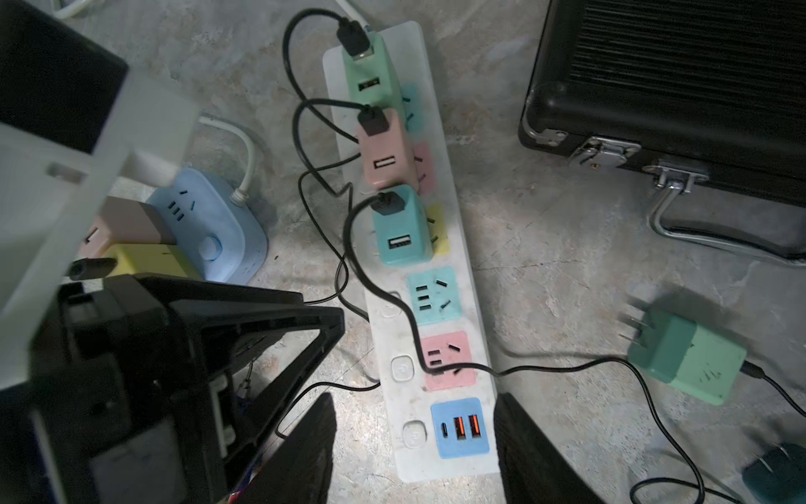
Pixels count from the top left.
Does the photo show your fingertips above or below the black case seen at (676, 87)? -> In the photo, the fingertips are below the black case seen at (676, 87).
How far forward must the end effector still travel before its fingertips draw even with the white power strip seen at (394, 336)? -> 89 millimetres more.
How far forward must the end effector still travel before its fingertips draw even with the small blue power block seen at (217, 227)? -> 144 millimetres more.
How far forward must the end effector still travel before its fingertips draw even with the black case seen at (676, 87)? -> 109 millimetres more.
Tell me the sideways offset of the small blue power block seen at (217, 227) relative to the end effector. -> 154 millimetres to the left, approximately.
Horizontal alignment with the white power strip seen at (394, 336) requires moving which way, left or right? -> The answer is left.
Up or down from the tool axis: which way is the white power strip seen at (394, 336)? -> Move the gripper down.
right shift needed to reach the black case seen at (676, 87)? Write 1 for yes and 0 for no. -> 1
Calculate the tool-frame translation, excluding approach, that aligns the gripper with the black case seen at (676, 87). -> It's 140 millimetres to the right and 93 millimetres up.
